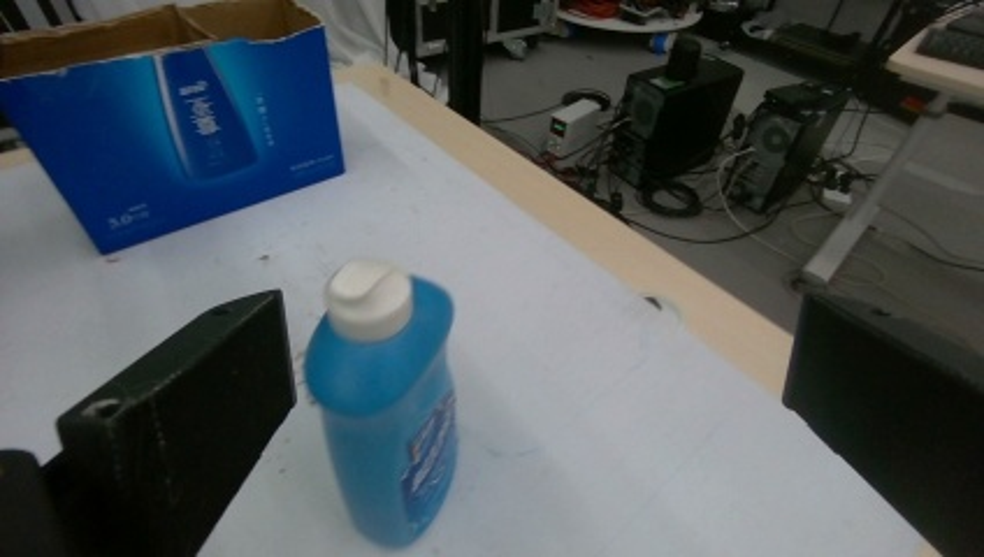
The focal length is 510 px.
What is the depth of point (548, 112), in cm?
220.6
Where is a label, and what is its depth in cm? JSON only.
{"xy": [425, 479], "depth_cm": 27.1}
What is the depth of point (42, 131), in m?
0.38
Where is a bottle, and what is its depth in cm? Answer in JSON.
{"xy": [381, 388], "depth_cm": 21.3}
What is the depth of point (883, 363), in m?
0.07
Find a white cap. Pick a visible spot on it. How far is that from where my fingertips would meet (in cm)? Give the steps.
Where the fingertips would meet: at (531, 307), depth: about 11.2 cm
White cap: at (367, 291), depth: about 21.0 cm
Forward = object depth - fingertip depth = 21.0 - 11.2 = 9.8 cm
Right of the fingertips: about -6.0 cm
Down from the fingertips: about -0.1 cm
Distance = sqrt(forward^2 + right^2 + down^2) = sqrt(9.8^2 + (-6.0)^2 + (-0.1)^2) = 11.5 cm
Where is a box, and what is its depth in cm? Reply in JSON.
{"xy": [168, 100], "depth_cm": 41.7}
